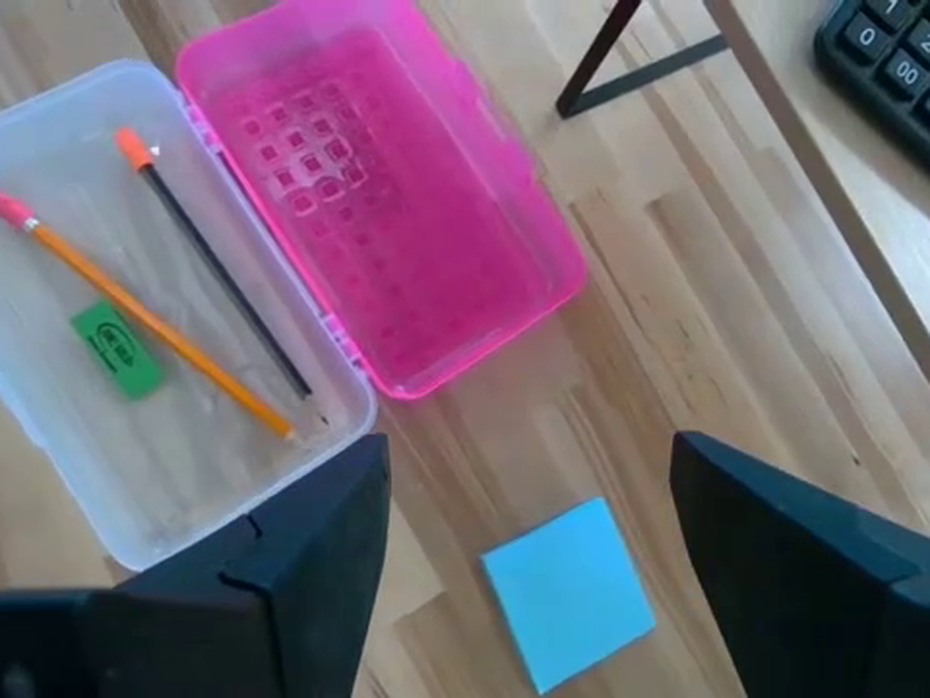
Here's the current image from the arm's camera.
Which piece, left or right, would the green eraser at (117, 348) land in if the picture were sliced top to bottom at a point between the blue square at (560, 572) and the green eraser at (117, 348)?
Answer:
left
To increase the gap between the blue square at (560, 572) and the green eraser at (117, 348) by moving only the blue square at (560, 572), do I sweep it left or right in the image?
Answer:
right
